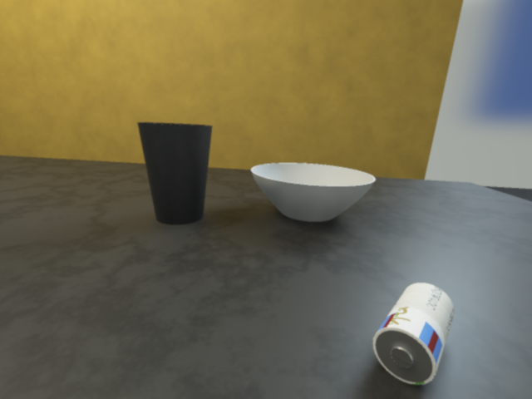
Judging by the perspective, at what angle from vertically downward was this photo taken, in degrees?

Approx. 74 deg

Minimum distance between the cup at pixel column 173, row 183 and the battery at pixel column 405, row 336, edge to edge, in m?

Approx. 0.209 m

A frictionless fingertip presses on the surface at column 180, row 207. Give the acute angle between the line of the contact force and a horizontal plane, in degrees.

Approx. 6 deg

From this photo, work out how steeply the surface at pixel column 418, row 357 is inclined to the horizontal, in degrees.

Approx. 90 deg

